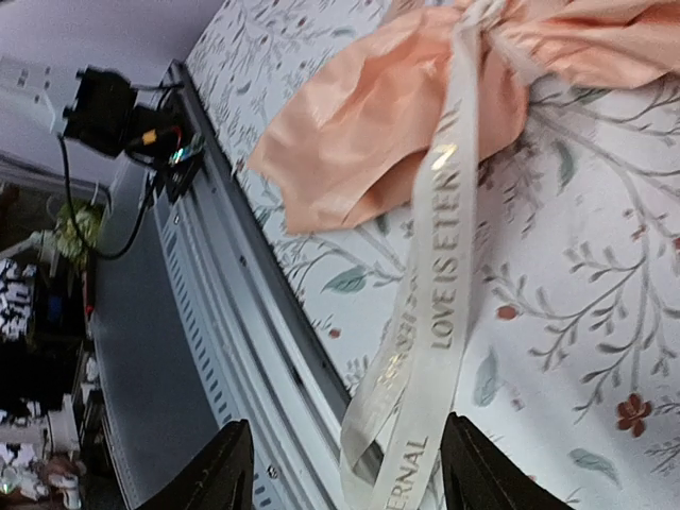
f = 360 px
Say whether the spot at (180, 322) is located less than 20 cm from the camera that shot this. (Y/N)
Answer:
N.
